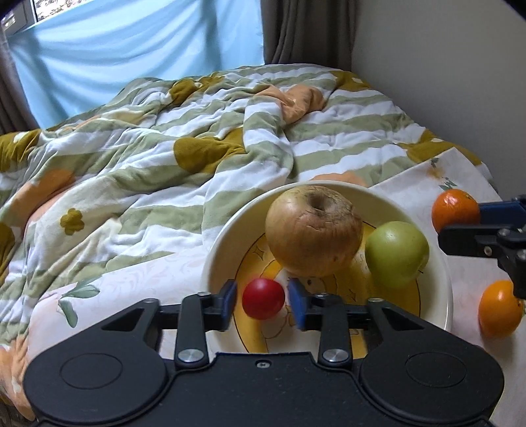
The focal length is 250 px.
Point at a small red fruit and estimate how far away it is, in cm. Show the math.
Location: (263, 295)
Opposite edges: (242, 294), (283, 304)
Apparent size = √((283 - 242)² + (304 - 294)²) = 42 px
Actual size ≈ 2.9 cm
Depth = focal length · actual size / apparent size = 250 · 2.9 / 42 = 17.3 cm
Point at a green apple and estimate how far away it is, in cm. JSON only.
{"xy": [397, 248], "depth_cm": 15.5}
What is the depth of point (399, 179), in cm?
27.9
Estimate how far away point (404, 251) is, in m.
0.154
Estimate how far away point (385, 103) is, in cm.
67.8
